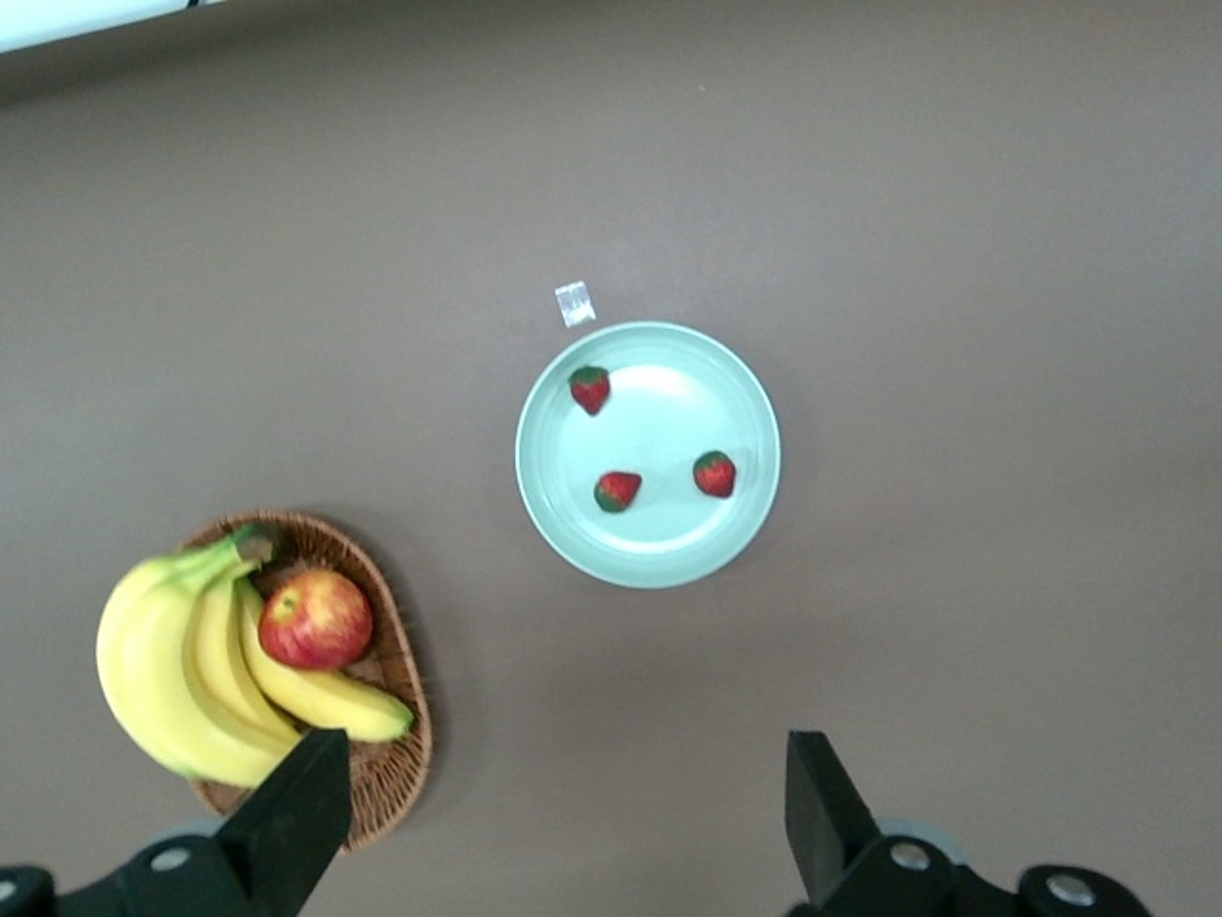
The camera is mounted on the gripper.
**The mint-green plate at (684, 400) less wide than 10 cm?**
no

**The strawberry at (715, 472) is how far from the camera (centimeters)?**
Around 54.3 cm.

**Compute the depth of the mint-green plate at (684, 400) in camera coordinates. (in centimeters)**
Approximately 56.8 cm.

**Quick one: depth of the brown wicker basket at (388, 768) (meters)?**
The depth is 0.586 m.

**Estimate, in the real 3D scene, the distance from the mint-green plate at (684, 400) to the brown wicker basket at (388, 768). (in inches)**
Approximately 14.7 in.

